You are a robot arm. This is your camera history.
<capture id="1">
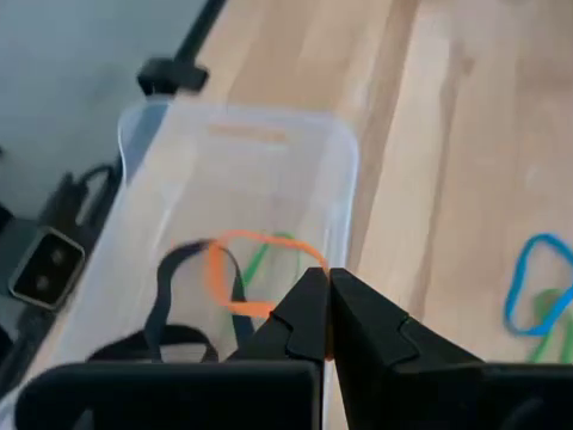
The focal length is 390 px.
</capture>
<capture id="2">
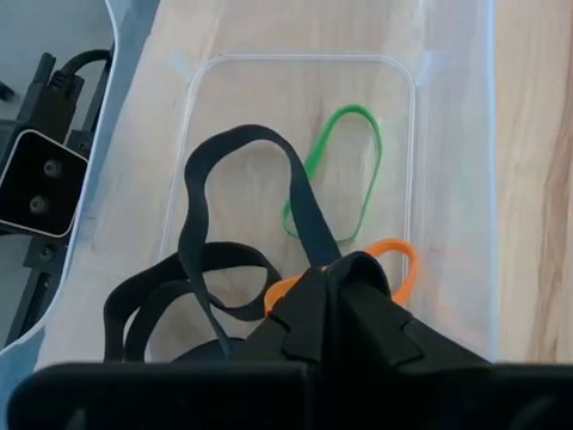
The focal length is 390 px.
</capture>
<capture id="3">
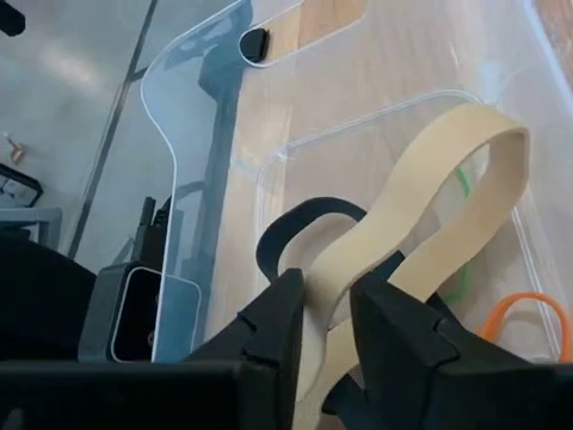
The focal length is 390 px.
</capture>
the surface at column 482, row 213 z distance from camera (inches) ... 5.3
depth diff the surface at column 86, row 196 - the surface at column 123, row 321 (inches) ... 63.8
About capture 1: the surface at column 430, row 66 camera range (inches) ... 13.3
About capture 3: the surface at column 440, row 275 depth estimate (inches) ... 5.3
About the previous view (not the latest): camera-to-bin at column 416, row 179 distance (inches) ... 7.1
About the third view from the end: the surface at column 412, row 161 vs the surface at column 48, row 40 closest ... surface at column 412, row 161
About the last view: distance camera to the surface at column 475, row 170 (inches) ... 6.2
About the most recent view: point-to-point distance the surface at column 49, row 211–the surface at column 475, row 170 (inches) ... 44.5
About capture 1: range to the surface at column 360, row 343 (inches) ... 2.8
